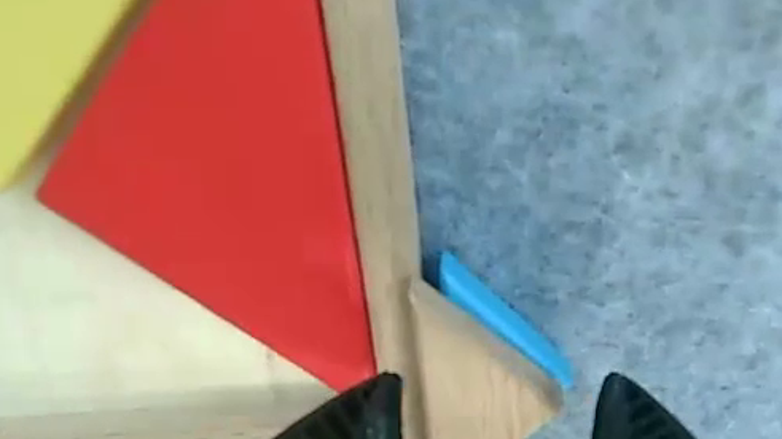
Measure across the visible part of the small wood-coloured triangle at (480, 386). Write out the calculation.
Actual size ≈ 2.3 cm
Opposite edges: (423, 393), (550, 378)
Size in the image = √((550 - 423)² + (393 - 378)²) = 128 px
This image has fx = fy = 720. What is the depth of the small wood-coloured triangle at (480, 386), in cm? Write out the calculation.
Distance from the camera = focal length × actual size / size in the image = 720 × 2.3 / 128 = 12.9 cm
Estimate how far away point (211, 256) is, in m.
0.119
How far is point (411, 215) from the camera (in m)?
0.116
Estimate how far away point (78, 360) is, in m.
0.138
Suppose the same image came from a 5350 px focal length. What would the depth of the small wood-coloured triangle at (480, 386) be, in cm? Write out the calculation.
Distance from the camera = focal length × actual size / size in the image = 5350 × 2.3 / 128 = 96.1 cm
